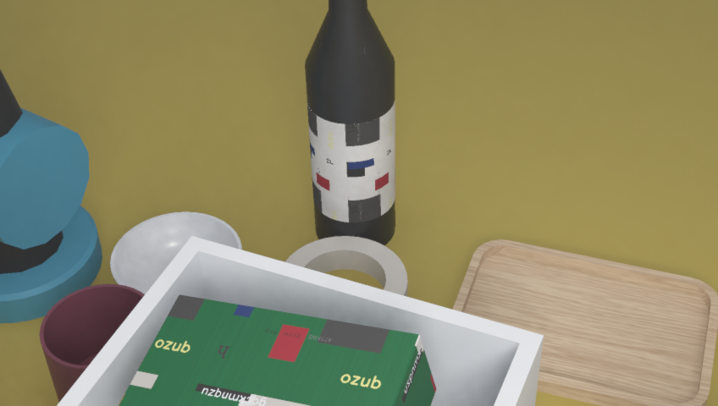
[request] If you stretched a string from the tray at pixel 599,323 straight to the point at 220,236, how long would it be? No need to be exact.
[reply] approx. 0.35 m
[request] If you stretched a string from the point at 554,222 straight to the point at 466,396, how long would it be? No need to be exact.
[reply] approx. 0.33 m
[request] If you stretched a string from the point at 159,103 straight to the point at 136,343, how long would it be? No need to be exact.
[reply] approx. 0.53 m
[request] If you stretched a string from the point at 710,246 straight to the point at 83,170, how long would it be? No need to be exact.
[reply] approx. 0.57 m
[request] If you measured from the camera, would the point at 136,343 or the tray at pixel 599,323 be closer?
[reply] the point at 136,343
